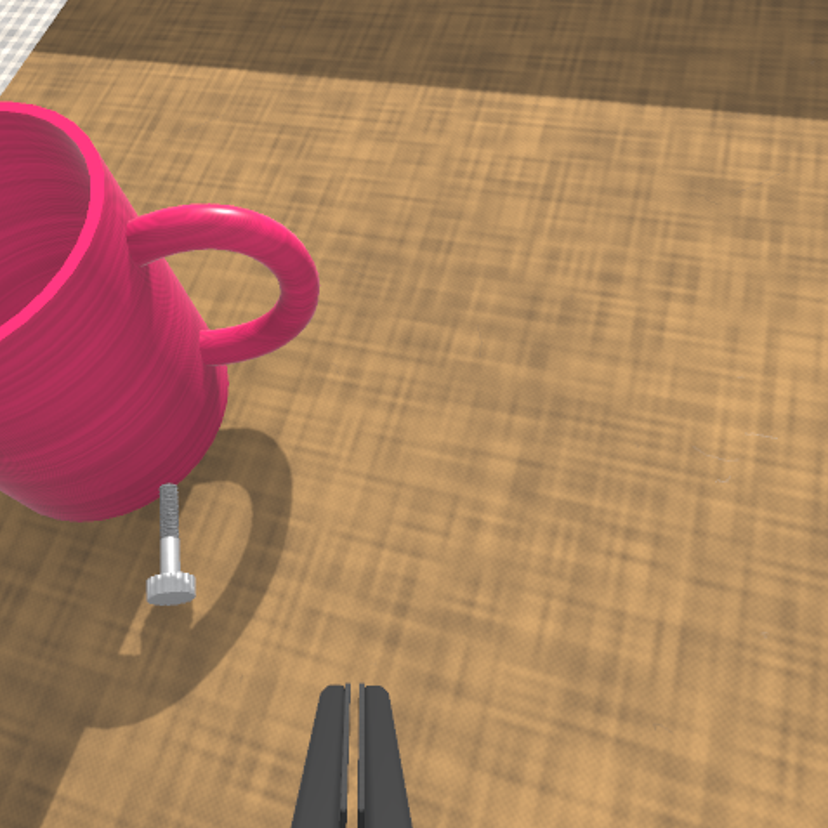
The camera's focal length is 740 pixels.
Need to know: does aligning with the bolt require a leftward move of the jaws?
yes
Determine, in the wrist camera frame, whether the TCP must shift up or down to point straight at the point at (762, 755).
down
What forward advance puts the fingertips level with the bolt, in centimeters?
9.4
Where is the mug left-right relative to the gripper fingers, and how far, in centimeters? Count right as positive.
-5.8
How far should I advance the hand so its fingertips are level with the point at (827, 603), in centimeters?
7.0
From fingertips to the point at (561, 320), what's the distance, in centimeters?
14.7
With respect to the gripper, is the point at (762, 755) located on the left or on the right?
right
